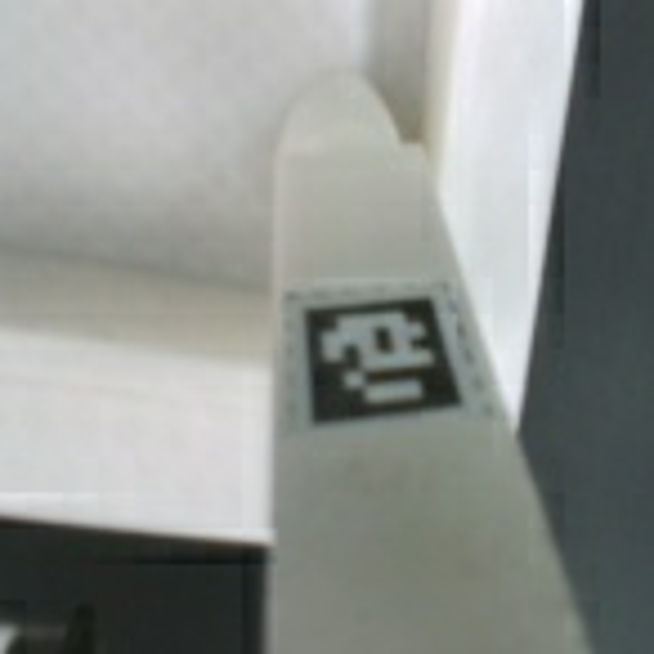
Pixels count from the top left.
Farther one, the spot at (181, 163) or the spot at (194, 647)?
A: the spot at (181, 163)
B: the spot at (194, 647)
B

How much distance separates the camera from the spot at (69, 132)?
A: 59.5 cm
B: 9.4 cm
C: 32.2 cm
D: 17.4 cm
D

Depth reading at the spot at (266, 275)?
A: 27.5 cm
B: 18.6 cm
B

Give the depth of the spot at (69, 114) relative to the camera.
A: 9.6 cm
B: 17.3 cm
B

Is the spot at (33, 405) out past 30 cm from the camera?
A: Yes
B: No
B

